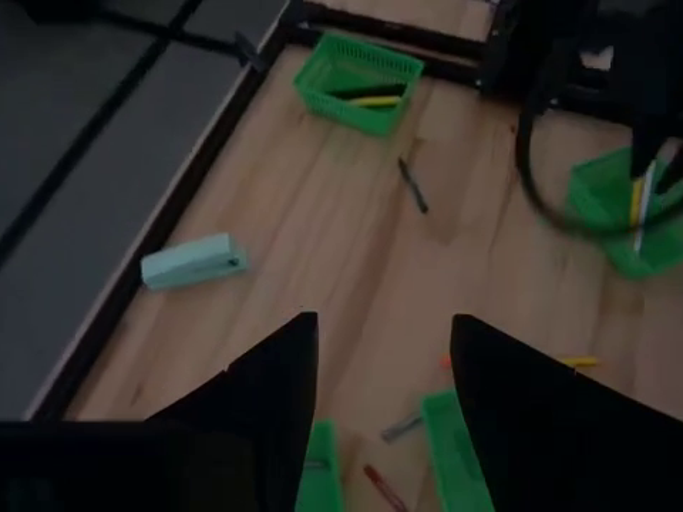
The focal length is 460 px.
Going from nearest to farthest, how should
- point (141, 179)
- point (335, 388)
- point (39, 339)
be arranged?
1. point (335, 388)
2. point (39, 339)
3. point (141, 179)

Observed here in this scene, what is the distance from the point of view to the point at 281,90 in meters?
0.695

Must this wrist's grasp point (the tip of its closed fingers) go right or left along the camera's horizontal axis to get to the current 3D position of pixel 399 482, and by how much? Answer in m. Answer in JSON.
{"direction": "right", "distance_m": 0.046}

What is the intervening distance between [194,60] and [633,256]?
73.14 inches

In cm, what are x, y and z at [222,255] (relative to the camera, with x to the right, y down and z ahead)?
(-13.5, -0.1, 52.6)

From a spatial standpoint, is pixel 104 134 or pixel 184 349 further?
pixel 104 134

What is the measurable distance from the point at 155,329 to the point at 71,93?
68.15 inches

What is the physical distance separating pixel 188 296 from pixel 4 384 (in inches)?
47.21

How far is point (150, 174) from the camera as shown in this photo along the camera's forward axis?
1.665 metres

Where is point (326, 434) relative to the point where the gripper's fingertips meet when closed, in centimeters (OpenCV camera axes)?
(-2.7, 15.2, 33.2)

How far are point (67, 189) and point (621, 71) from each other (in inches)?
70.24

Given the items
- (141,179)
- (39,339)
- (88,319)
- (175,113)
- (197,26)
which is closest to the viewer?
(88,319)

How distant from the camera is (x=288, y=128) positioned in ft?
2.171

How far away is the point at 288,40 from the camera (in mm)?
735

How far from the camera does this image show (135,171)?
65.95 inches

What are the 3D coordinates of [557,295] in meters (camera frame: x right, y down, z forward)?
(0.254, 0.046, 0.535)

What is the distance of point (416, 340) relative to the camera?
0.522 meters

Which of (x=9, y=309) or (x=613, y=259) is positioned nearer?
(x=613, y=259)

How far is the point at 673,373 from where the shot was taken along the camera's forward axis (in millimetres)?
490

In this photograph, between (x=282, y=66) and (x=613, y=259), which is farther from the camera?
(x=282, y=66)

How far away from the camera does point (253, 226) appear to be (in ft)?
1.955

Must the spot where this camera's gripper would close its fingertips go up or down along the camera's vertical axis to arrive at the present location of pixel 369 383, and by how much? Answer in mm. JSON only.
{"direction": "down", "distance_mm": 120}

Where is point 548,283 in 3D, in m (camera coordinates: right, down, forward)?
(0.247, 0.033, 0.542)

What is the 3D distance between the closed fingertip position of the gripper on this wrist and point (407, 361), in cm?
41.9

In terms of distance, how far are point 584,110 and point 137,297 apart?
651mm

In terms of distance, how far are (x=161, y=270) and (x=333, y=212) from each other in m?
0.220

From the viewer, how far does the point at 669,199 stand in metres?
0.540
